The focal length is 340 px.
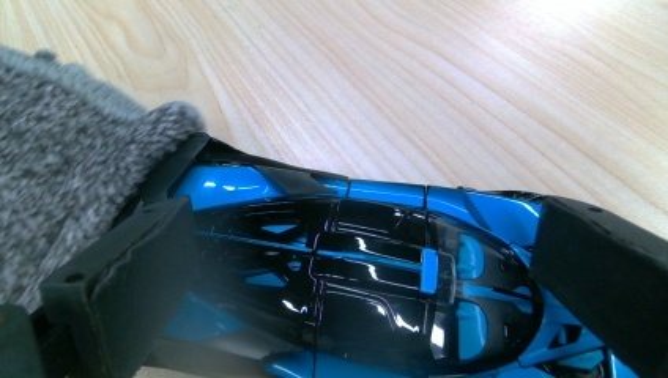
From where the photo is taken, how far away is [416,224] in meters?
0.094

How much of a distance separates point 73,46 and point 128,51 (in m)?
0.036

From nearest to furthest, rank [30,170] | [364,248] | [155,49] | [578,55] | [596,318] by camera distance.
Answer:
[596,318] < [364,248] < [30,170] < [578,55] < [155,49]

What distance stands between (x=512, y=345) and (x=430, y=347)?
0.070 ft

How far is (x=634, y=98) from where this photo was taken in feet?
0.491

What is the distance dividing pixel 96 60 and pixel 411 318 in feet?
0.686

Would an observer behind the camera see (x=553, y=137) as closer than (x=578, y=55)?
Yes

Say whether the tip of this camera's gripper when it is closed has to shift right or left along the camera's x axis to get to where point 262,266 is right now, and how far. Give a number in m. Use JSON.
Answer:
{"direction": "left", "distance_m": 0.028}

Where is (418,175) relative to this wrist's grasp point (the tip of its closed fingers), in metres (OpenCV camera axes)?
(0.025, -0.012, 0.025)

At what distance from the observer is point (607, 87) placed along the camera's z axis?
0.505 feet

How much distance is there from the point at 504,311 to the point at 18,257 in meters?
0.136

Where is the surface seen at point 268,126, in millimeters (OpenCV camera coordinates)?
(-30, -28, 156)

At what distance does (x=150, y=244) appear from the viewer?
6.5cm

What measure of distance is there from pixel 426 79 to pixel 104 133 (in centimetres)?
13.6

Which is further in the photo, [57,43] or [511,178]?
[57,43]

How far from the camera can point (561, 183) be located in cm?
13.2

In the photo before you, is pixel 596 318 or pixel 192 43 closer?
pixel 596 318

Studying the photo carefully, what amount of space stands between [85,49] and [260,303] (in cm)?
19.4

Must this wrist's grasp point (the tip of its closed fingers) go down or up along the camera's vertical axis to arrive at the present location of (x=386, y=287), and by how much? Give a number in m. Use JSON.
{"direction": "down", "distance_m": 0.017}

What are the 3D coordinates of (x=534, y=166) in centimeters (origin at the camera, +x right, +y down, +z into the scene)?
(8.0, -0.9, 13.6)

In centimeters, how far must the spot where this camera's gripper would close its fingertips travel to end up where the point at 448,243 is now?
3.1

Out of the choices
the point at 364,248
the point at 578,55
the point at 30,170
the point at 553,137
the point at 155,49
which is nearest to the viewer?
the point at 364,248

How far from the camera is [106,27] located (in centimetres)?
20.2

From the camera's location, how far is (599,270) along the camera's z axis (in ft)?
0.215

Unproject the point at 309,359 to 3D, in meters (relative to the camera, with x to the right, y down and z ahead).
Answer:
(-0.006, 0.042, 0.084)

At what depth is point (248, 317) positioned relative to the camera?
0.286 feet

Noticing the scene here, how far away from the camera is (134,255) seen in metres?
0.060
